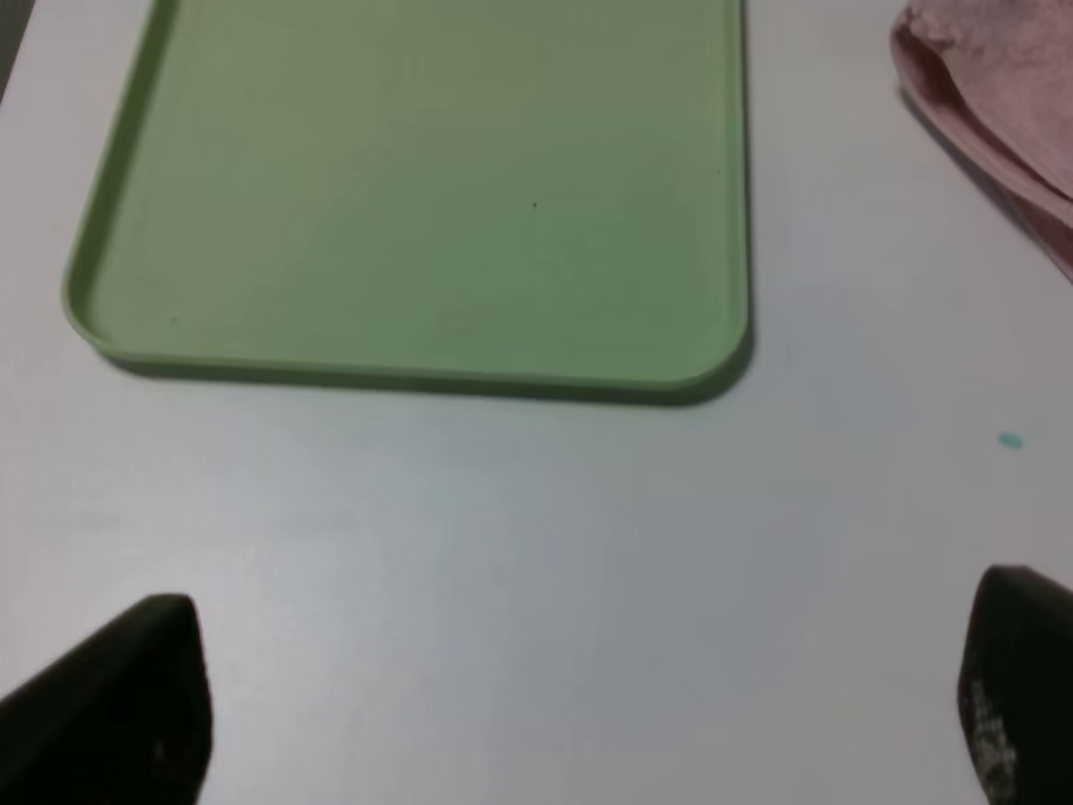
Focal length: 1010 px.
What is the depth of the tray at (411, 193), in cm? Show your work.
Actual size ≈ 26.1 cm
Edge pixels: (91, 200), (745, 200)
Size in pixels = 745 − 91 = 654 px
Depth = focal length × actual size / size in pixels = 1010 × 26.1 / 654 = 40.3 cm
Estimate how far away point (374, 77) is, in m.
0.44
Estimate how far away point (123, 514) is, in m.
0.36
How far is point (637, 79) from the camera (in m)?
0.44
